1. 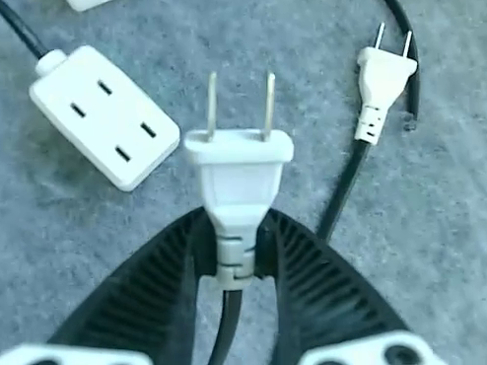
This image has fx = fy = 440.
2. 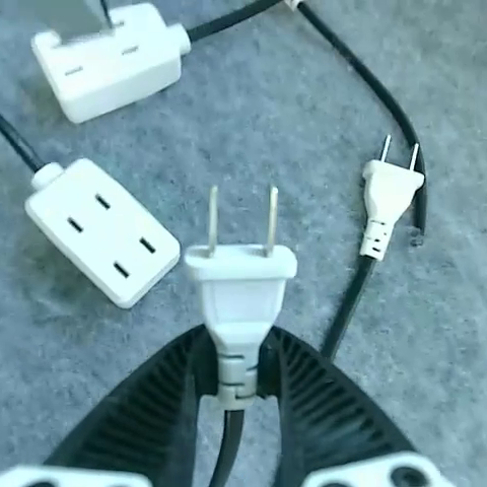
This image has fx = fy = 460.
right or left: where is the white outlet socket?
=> Left
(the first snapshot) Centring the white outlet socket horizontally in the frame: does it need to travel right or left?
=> Right
